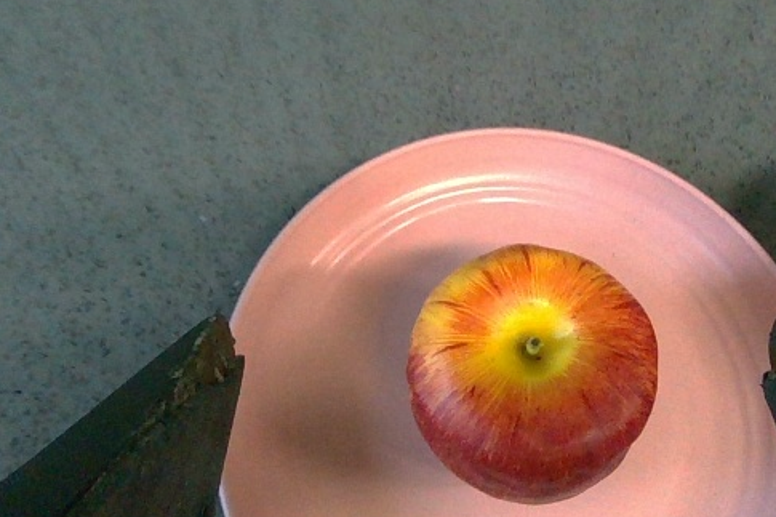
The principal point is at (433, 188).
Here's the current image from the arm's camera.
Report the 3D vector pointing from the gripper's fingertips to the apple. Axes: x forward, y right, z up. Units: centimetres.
6.3, 1.7, -2.5
